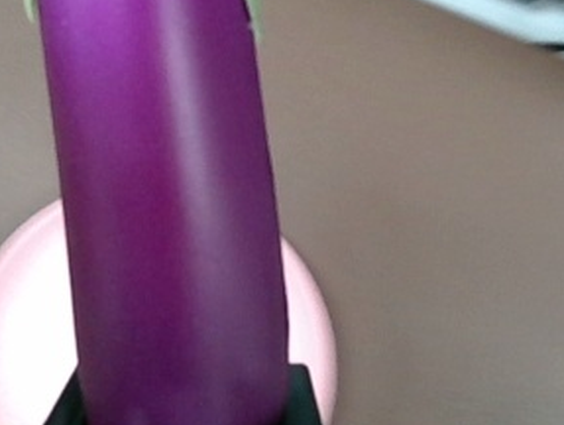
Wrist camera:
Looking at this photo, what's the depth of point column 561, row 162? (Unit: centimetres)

46.2

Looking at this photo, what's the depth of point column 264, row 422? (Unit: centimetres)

12.7

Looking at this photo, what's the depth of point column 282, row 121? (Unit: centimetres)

45.8

